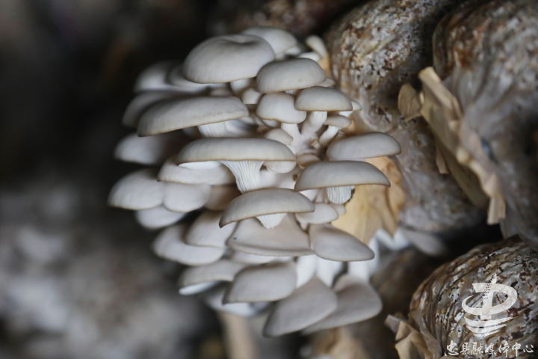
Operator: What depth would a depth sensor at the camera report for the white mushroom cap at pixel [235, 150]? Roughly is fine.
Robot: 0.23 meters
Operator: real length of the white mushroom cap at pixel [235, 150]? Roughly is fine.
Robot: 0.06 meters
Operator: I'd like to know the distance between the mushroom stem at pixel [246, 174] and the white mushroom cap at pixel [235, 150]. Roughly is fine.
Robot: 0.04 meters
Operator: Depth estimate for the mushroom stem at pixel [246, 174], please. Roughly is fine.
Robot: 0.27 meters
